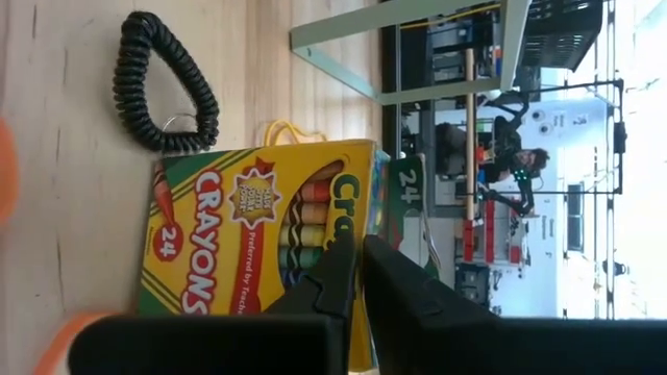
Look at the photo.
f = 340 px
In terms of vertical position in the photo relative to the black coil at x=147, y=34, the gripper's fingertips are further down.
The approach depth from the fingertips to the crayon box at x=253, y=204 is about 16 millimetres.
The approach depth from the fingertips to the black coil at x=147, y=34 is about 46 millimetres.
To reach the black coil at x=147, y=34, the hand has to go left.
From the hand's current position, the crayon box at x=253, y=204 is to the left.
